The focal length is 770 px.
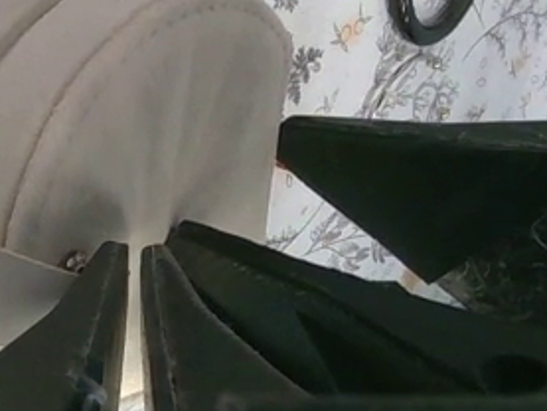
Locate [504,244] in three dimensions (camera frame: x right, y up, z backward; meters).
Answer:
(0.052, -0.009, -0.188)

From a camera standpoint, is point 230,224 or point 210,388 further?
point 230,224

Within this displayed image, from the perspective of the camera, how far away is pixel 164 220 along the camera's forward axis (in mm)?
164

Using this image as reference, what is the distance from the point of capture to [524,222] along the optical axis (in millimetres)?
181

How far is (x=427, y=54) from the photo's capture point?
359mm

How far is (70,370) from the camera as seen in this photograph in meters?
0.084

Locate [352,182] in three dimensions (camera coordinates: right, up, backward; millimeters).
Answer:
(19, 6, -199)

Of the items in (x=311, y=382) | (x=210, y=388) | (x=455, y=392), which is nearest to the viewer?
(x=210, y=388)

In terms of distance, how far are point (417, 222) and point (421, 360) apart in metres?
0.072

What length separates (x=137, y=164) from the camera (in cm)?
14.9

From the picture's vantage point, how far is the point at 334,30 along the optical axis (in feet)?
0.954

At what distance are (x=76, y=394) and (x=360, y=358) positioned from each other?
0.071 meters

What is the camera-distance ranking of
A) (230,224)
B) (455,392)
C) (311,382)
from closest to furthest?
(455,392) < (311,382) < (230,224)

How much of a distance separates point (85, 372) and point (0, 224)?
2.12 inches

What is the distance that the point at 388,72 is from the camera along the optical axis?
336 millimetres

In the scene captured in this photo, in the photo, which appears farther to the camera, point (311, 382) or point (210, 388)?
point (311, 382)

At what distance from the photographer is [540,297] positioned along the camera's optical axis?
0.629 feet

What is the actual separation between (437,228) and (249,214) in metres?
0.045

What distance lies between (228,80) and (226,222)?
38mm

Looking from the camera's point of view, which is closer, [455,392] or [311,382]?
[455,392]

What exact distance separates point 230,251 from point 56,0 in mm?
61

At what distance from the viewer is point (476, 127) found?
0.595 feet

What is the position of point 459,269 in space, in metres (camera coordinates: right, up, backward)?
(0.045, -0.016, -0.200)
